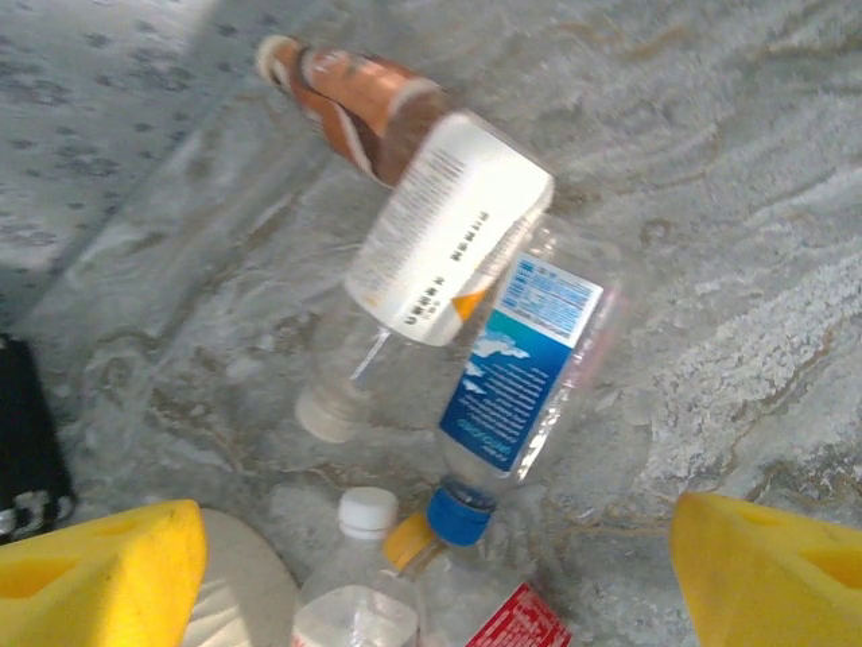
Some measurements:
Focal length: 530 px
How do I get the blue-labelled bottle at (519, 378) to the location of the white-labelled bottle at (445, 229)? Answer in camera directions: left/right, up/down, forward/back. Give it in centimeters.
3 centimetres left, 7 centimetres up and 1 centimetre forward
Toward the white-capped bottle at (357, 580) in the image: is the white-labelled bottle at (445, 229) moved up or down?
Down
Relative to the blue-labelled bottle at (519, 378), is the white-capped bottle at (357, 580) on the left or the right in the image?
Left
State whether the brown-orange bottle at (357, 101) appears to the right or left of the fingertips in the image.
Left
Could you work out how the red-labelled bottle at (519, 624) must move to reach the white-labelled bottle at (445, 229), in terms of the camera's left/right, up/down and forward/back? Give it in centimeters.
3 centimetres left, 18 centimetres up and 0 centimetres forward
vertically in the picture, does the brown-orange bottle at (357, 101) go down or up to reach the white-capped bottle at (357, 580)?
Down
